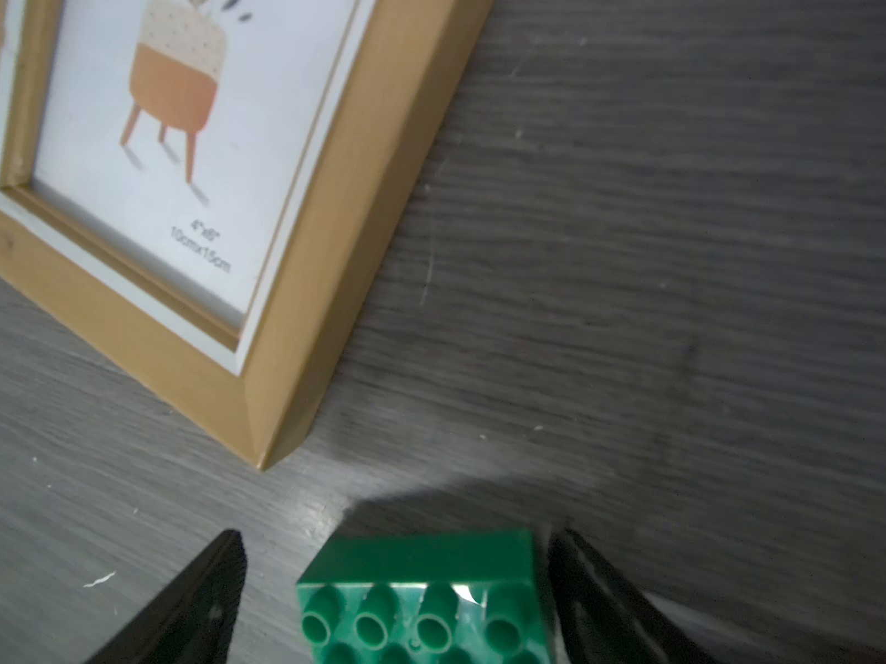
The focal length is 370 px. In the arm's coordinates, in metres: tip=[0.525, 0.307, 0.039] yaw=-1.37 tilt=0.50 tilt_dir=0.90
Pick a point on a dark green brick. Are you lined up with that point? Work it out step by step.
Dark green brick: at (422, 598)
Where the gripper would land: (425, 512)
Error right in the picture ≈ 0.006 m
Error up in the picture ≈ -0.009 m
Picture right, in the arm's axes = (cos(yaw), sin(yaw)) = (cos(-1.37), sin(-1.37)) = (0.199, -0.980)
Picture up, in the arm's axes = (-sin(yaw), cos(yaw)) = (0.980, 0.199)
Move = error right × picture right + error up × picture up = 0.006 × (0.199, -0.980) + (-0.009) × (0.980, 0.199) = (-0.008, -0.008) m
New position = tip + move = (0.525, 0.307) + (-0.008, -0.008) = (0.517, 0.299) m
Distance to move = √((-0.008)² + (-0.008)²) = 0.011 m
Lined up (within 0.02 m)? 0.011 < 0.02, so yes
